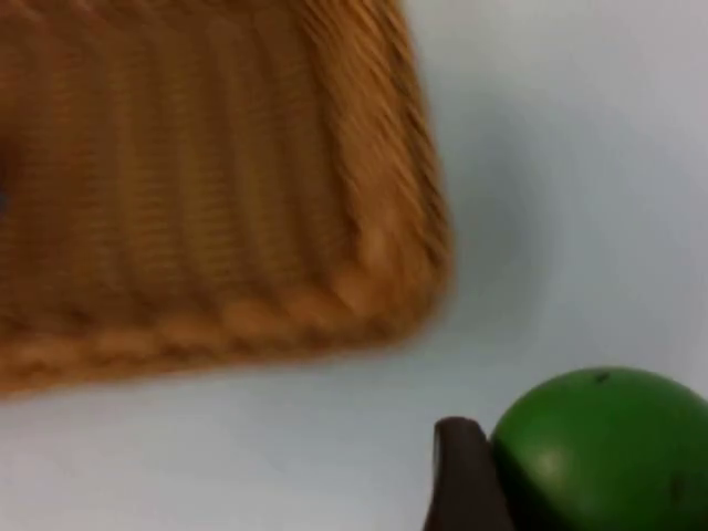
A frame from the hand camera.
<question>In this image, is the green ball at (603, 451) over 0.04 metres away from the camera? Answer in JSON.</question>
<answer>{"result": true}</answer>
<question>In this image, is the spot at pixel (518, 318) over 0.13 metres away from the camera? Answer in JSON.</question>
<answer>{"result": true}</answer>
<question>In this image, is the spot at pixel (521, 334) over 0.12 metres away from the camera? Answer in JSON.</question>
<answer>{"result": true}</answer>
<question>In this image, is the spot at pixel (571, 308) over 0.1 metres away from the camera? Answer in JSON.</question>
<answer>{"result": true}</answer>
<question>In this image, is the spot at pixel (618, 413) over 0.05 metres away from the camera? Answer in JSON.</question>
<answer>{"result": true}</answer>
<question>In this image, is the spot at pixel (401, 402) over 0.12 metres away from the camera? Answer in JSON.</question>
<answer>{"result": true}</answer>
